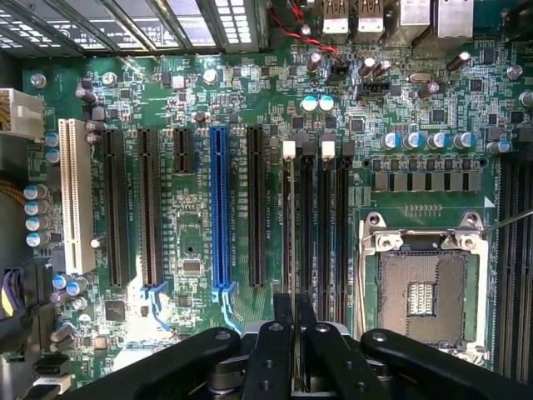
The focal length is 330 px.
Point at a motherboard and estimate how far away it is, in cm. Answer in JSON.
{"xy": [200, 92], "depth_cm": 18.7}
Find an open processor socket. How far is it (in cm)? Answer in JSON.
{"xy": [423, 292], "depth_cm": 19.0}
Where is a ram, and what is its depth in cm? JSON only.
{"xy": [291, 234], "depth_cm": 18.4}
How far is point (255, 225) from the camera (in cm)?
18.6
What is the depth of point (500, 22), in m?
0.176
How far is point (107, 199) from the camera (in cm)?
18.5
